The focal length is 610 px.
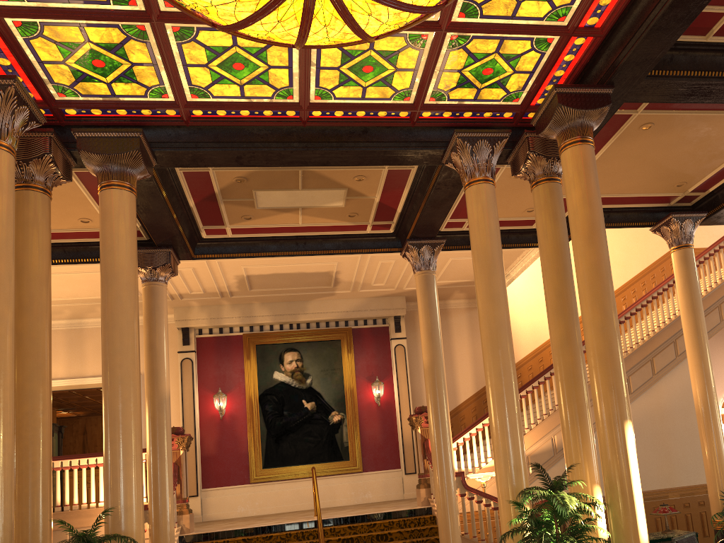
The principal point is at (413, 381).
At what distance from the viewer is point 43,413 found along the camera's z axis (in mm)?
5899

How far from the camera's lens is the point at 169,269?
30.9 feet

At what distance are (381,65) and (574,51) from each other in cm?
195

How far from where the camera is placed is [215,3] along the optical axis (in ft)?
15.1

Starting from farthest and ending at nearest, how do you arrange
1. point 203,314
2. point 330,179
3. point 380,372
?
1. point 380,372
2. point 203,314
3. point 330,179

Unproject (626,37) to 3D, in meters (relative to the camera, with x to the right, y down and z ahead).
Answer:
(2.01, -3.26, 5.84)

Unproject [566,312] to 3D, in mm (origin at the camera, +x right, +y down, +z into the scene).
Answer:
(1754, -770, 6940)

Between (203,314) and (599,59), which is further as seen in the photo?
(203,314)

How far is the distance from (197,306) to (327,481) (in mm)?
4977

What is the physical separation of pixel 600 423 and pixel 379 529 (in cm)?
514

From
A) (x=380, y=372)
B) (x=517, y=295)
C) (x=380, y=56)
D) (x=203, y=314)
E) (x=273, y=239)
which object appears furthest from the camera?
(x=517, y=295)

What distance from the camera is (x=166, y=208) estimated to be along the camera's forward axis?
806 centimetres

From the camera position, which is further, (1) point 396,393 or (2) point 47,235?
(1) point 396,393

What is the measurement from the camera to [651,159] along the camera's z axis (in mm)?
8763

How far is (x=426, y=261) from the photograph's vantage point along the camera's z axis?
398 inches

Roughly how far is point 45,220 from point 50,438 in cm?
220

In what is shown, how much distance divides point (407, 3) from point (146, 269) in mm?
6083

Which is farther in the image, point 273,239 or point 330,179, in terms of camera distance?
point 273,239

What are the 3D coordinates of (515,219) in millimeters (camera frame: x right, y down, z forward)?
(1740, -2726, 10375)

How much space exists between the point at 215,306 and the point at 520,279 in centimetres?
765

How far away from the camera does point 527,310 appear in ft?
52.3

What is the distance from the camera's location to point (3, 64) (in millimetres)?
5569

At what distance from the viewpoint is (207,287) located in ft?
41.5
